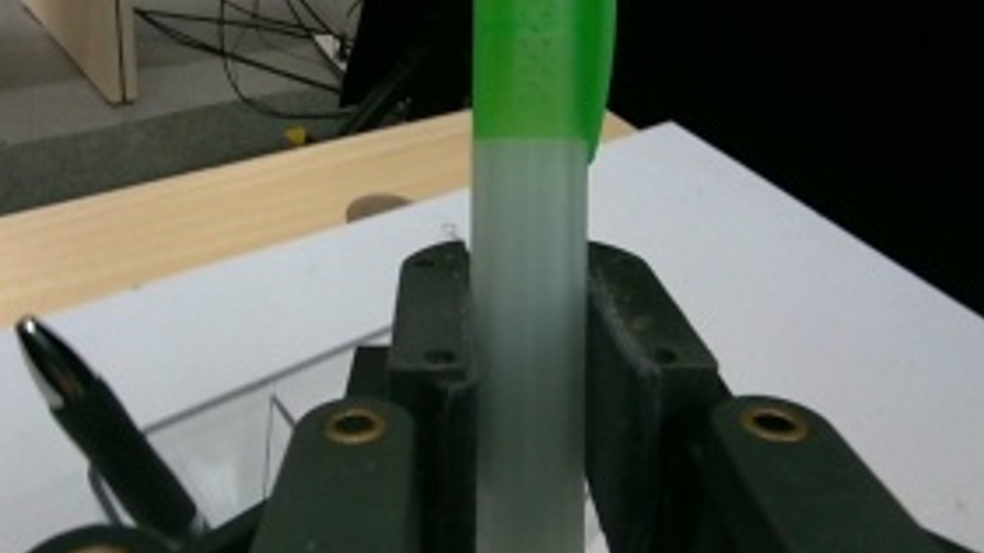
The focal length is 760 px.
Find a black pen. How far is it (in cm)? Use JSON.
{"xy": [92, 418], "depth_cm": 14.2}
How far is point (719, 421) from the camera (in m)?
0.071
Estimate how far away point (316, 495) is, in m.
0.062
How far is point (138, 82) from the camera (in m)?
1.783
